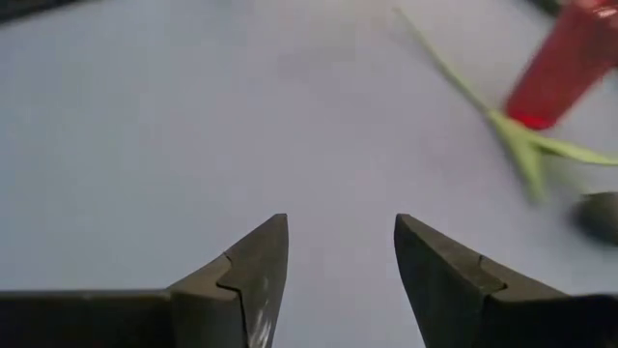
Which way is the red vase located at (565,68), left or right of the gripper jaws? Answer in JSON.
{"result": "right"}
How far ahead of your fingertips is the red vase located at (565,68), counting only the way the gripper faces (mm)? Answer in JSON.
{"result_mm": 162}
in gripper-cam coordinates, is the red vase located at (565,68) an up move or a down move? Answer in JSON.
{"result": "up"}
